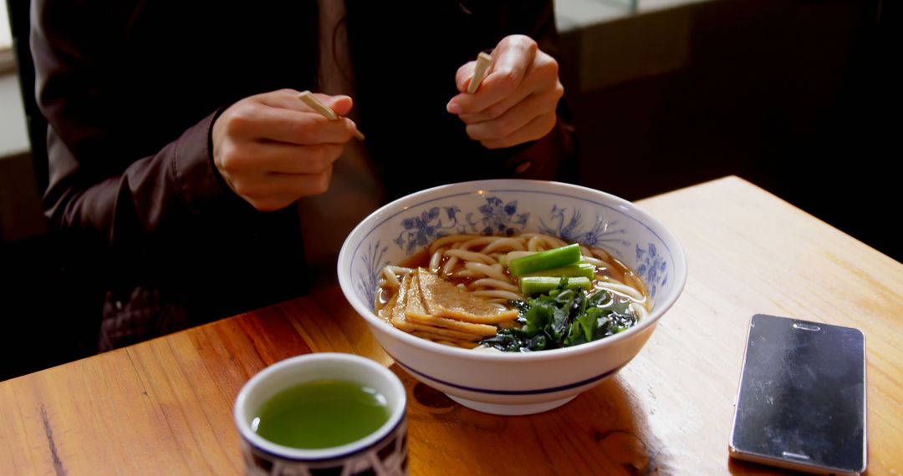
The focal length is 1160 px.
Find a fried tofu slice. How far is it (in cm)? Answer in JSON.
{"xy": [456, 302], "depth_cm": 70.0}
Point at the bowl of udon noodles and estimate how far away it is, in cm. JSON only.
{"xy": [511, 287], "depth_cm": 75.2}
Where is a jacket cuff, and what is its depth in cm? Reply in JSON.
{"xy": [198, 166], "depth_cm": 79.5}
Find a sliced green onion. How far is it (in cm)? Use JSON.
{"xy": [550, 284], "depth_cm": 72.9}
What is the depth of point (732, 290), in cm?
78.1
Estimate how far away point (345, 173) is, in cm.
98.2
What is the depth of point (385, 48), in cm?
95.1
